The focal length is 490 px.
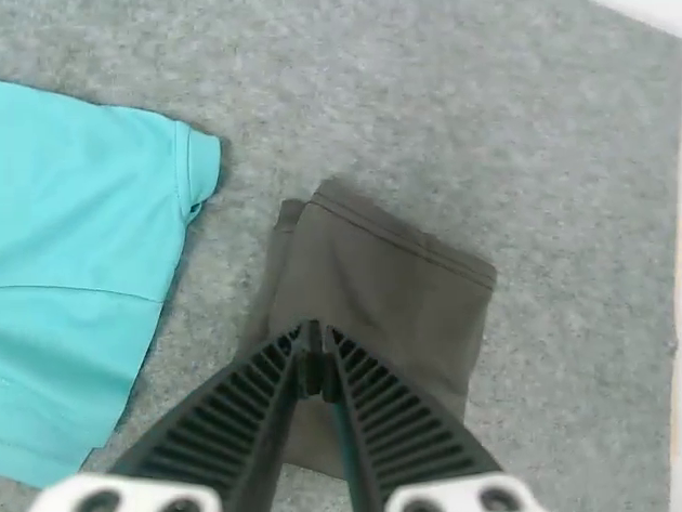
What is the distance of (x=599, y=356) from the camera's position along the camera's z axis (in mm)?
408

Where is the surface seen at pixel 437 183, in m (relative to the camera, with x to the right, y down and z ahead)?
(0.075, -0.056, 0.375)

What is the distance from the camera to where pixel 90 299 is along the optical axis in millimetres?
293

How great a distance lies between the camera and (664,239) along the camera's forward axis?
1.460ft

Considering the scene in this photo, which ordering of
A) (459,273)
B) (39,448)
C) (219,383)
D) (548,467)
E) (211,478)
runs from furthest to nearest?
1. (548,467)
2. (459,273)
3. (39,448)
4. (219,383)
5. (211,478)

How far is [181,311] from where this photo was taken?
0.309 m

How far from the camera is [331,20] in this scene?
14.17 inches

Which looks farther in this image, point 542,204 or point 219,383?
point 542,204

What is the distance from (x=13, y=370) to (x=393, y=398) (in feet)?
0.868

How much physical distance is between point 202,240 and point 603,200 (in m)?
0.341

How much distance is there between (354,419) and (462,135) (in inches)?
13.04

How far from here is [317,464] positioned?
317 mm

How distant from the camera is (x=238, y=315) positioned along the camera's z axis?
1.046 ft

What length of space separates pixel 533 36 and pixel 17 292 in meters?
0.429

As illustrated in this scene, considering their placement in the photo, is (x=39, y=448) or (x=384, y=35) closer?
(x=39, y=448)

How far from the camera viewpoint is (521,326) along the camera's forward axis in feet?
1.268

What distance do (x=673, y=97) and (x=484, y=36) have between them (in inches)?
8.55

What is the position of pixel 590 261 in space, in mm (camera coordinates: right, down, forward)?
(214, 5, 415)

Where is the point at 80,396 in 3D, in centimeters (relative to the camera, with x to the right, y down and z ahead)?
(-15.0, 8.1, 28.7)

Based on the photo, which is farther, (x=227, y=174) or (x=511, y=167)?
(x=511, y=167)

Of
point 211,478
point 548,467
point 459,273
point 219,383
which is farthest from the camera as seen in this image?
point 548,467

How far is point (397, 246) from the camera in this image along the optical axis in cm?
32.9

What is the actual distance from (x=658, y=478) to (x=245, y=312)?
38.5 cm
